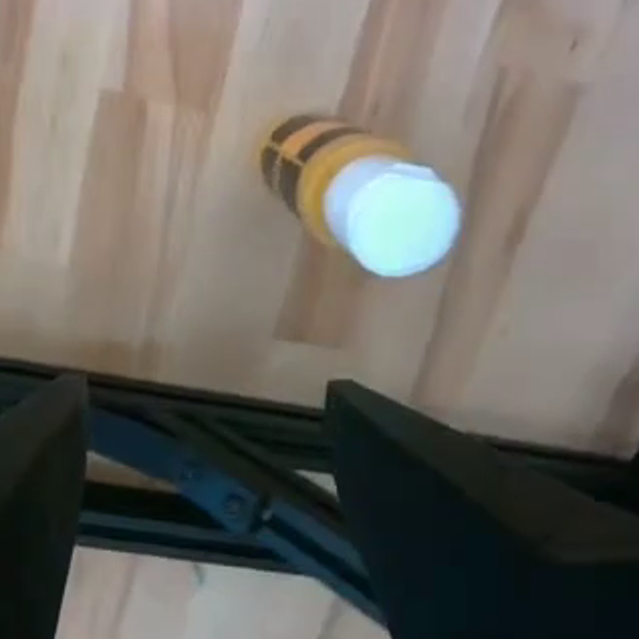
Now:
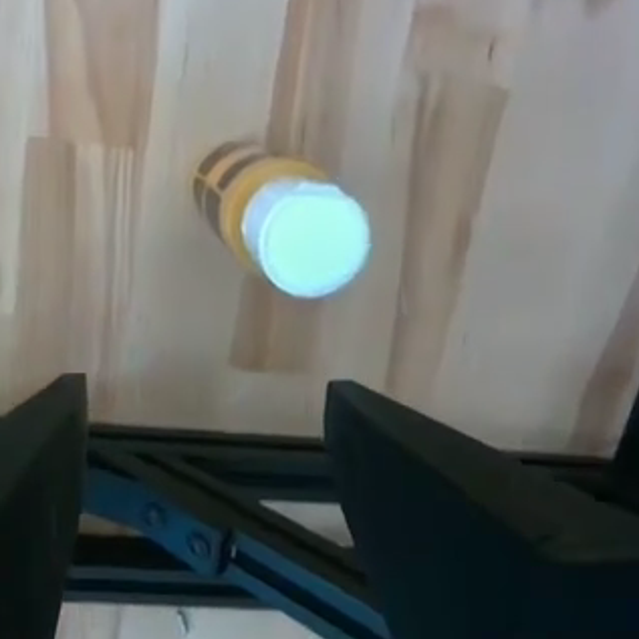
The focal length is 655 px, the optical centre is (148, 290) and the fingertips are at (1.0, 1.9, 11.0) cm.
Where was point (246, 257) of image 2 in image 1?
[325, 230]
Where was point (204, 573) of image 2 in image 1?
[237, 533]
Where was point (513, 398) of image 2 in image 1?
[542, 394]
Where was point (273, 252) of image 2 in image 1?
[360, 229]
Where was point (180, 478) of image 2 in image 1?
[219, 440]
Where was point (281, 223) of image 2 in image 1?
[373, 201]
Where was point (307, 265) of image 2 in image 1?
[395, 244]
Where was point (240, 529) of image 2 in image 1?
[277, 494]
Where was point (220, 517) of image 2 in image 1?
[257, 481]
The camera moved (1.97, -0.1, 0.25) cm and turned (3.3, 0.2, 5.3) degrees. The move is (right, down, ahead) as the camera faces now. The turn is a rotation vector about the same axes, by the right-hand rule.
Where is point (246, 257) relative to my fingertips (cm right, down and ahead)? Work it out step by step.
Match in image 1: (325, 230)
Lens distortion: small
Without the rotation = (325, 230) rotated by (-3.3, -0.2, -5.3) degrees = (317, 252)
Parallax in x = 317 - 246 = 71 px
Pixels from centre = 317 - 148 = 169 px
Depth = (focal length * move right - pixels from centre * move ahead) / parallax = (655 * 1.97 - 169 * 0.25) / 71 = (1290.35 - 42.25) / 71 = 1248.1 / 71 = 17.6 cm
Right of the camera = (x - centre x) * depth / focal length = (246 - 148) * 17.6 / 655 = 2.6 cm
Down from the camera = (y - centre y) * depth / focal length = (257 - 290) * 17.6 / 655 = -0.9 cm
From the fingertips = (right, down, depth) - fingertips = (2.6, -0.9, 17.6) - (1.0, 1.9, 11.0) = (1.6, -2.8, 6.6) cm
Is that point where the fingertips would close? no
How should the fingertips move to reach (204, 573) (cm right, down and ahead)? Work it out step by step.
Match in image 1: (237, 533)
Lens distortion: small
Without the rotation = (237, 533) rotated by (-3.3, -0.2, -5.3) degrees = (261, 567)
Parallax in x = 261 - 204 = 57 px
Pixels from centre = 261 - 148 = 113 px
Depth = (focal length * move right - pixels from centre * move ahead) / parallax = (655 * 1.97 - 113 * 0.25) / 57 = (1290.35 - 28.25) / 57 = 1262.1 / 57 = 22.1 cm
Right of the camera = (x - centre x) * depth / focal length = (204 - 148) * 22.1 / 655 = 1.9 cm
Down from the camera = (y - centre y) * depth / focal length = (573 - 290) * 22.1 / 655 = 9.5 cm
From the fingertips = (right, down, depth) - fingertips = (1.9, 9.5, 22.1) - (1.0, 1.9, 11.0) = (0.9, 7.6, 11.1) cm
Is that point where the fingertips would close? no
